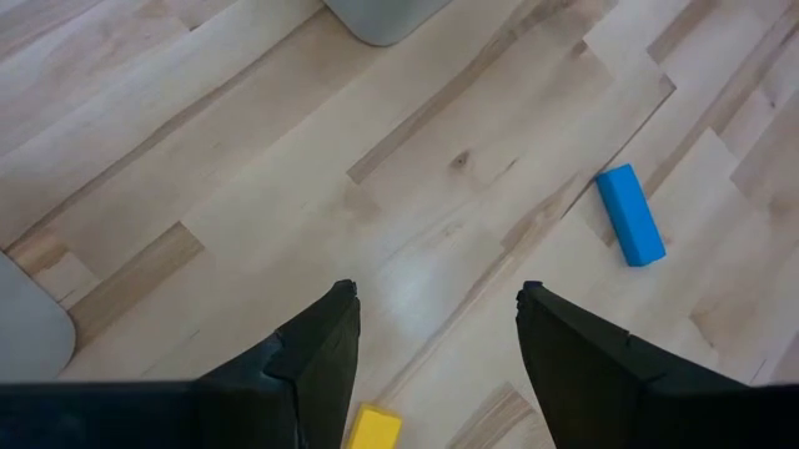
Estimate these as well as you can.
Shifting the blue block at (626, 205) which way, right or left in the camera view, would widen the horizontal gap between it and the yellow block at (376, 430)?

right

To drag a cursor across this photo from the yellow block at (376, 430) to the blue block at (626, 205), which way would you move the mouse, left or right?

right

